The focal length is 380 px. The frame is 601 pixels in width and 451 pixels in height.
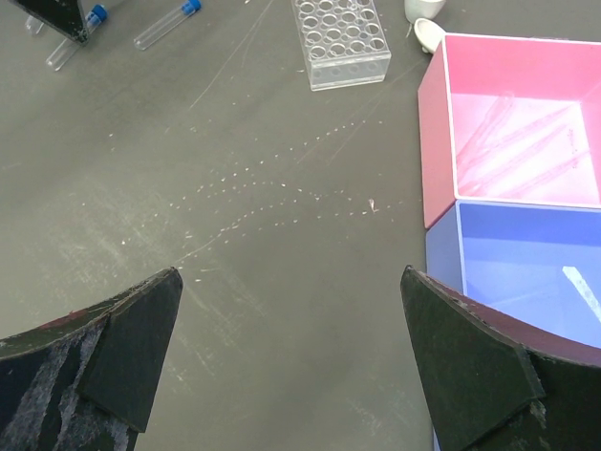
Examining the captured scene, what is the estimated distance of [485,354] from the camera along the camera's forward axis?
0.281 ft

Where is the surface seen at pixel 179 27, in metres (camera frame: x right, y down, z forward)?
(-0.131, -0.214, 0.402)

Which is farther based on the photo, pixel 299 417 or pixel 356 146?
pixel 356 146

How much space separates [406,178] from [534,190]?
11.6 cm

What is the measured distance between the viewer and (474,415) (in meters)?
0.091

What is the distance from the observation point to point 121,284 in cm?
31.0

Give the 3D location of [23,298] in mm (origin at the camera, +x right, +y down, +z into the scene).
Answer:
(-230, 61, 306)

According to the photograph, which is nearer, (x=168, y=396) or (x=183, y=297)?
(x=168, y=396)

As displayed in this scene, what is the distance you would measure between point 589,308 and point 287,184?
27.1 cm

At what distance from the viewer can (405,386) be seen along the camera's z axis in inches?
11.21

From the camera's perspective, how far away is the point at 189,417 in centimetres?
27.7

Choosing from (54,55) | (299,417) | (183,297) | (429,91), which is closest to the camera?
(299,417)

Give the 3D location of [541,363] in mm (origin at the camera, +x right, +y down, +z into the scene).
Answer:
(44, 25, 67)

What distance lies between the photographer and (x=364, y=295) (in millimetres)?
308

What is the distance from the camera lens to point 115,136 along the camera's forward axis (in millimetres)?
357

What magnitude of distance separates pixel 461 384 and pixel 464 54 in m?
0.311

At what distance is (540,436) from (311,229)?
263 millimetres

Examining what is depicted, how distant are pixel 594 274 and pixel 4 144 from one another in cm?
54.5

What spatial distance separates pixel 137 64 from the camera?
385 millimetres

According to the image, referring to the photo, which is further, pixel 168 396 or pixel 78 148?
pixel 78 148

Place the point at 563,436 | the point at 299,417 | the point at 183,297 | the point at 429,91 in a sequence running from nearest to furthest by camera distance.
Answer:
1. the point at 563,436
2. the point at 299,417
3. the point at 183,297
4. the point at 429,91

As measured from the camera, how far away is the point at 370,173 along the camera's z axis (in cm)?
34.5

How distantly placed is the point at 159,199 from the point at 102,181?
57 millimetres
